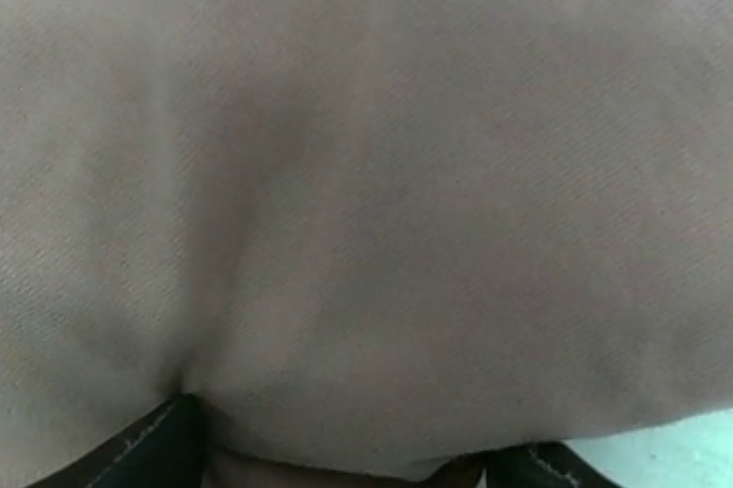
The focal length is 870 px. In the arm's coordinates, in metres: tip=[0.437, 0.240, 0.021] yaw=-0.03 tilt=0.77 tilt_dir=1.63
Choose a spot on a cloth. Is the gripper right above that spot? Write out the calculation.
Cloth: pixel (428, 126)
Going straight down, the gripper lands at: (340, 421)
Error right in the image ≈ 0.016 m
Error up in the image ≈ 0.046 m
Image right, in the arm's axes = (cos(yaw), sin(yaw)) = (cos(-0.03), sin(-0.03)) = (1.000, -0.030)
Image up, in the arm's axes = (-sin(yaw), cos(yaw)) = (0.030, 1.000)
Move = error right × image right + error up × image up = 0.016 × (1.000, -0.030) + 0.046 × (0.030, 1.000) = (0.017, 0.046) m
New position = tip + move = (0.437, 0.240) + (0.017, 0.046) = (0.454, 0.286) m
Length of the move = √(0.017² + 0.046²) = 0.049 m
Lined up (within 0.02 m)? 0.049 ≥ 0.02, so no
